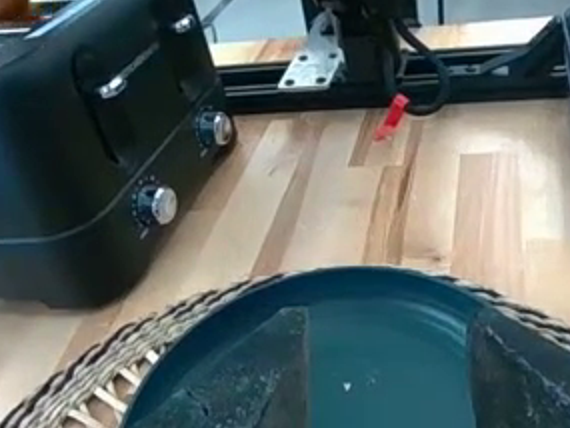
**How far back from the lens is the spot at pixel 9,123, in cm?**
36.8

**Estimate how far the spot at pixel 559,77 lies from the spot at pixel 249,395 in the physical scene. Answer in cm.**
52.8

**What is the depth value of the spot at pixel 323,311, in cm?**
35.7

**Kindly provide the distance between the spot at pixel 323,311 and the spot at pixel 85,39. Answer in cm.**
22.0

**The spot at pixel 9,123 to the spot at pixel 511,53, how far, in cm?**
39.7

